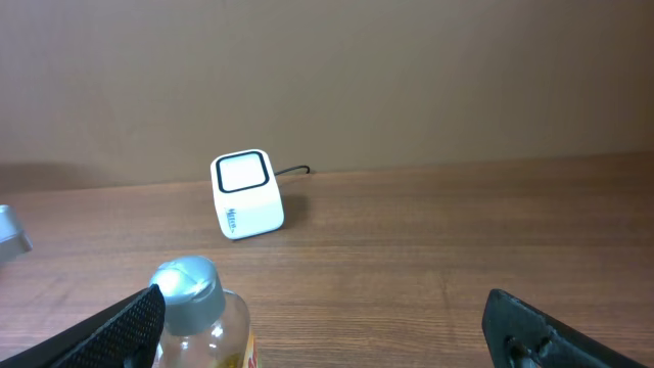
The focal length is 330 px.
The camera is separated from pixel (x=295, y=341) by 0.304 metres.
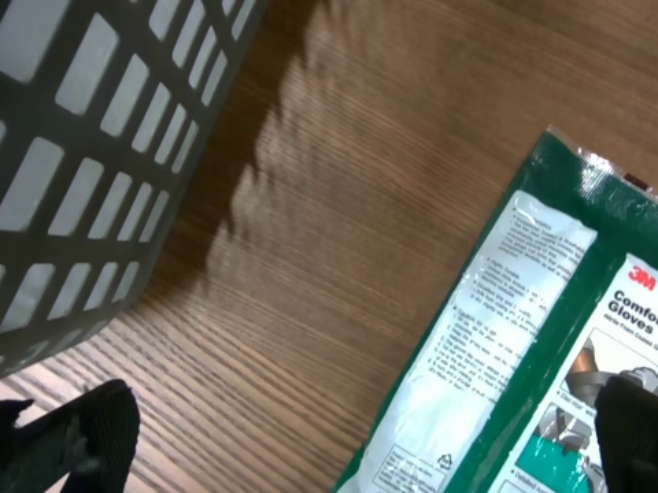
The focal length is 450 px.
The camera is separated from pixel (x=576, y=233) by 0.241 metres.
